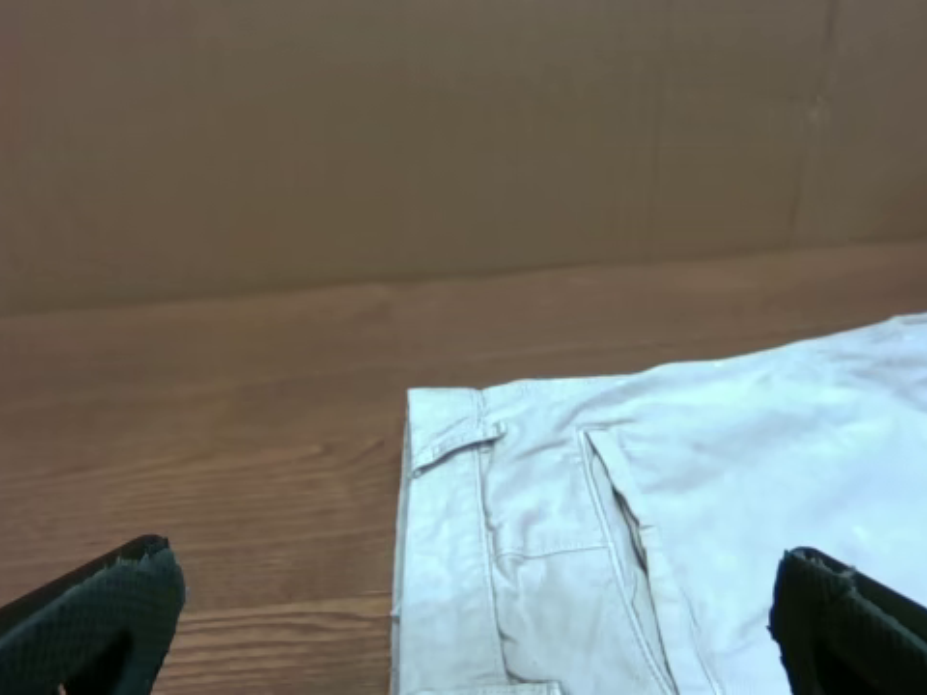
| Euclidean distance to the beige shorts @ (613, 495) from fingertips | 0.247 m |
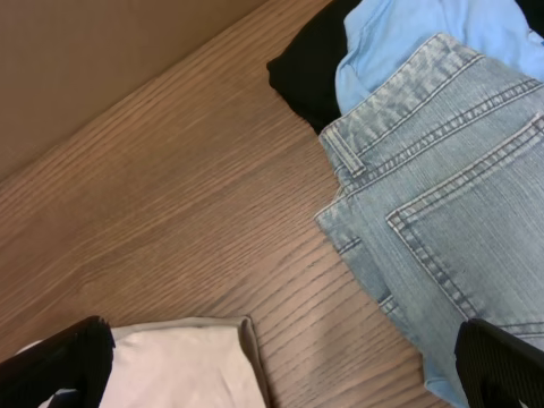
| Euclidean distance to the sky-blue garment @ (391, 26) from fingertips | 0.302 m |
